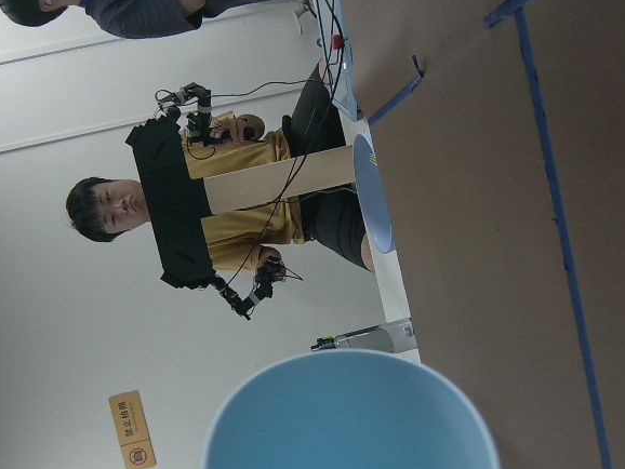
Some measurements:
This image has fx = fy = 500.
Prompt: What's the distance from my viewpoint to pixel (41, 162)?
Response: 2.45 m.

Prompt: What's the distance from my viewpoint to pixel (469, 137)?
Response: 0.40 m.

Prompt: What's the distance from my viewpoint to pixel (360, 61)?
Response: 0.66 m.

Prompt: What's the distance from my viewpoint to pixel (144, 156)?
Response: 1.24 m.

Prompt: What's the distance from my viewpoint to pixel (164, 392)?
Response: 2.49 m.

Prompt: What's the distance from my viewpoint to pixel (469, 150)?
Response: 0.41 m.

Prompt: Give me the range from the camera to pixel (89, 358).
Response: 2.46 m.

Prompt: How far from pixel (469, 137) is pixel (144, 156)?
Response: 1.00 m.

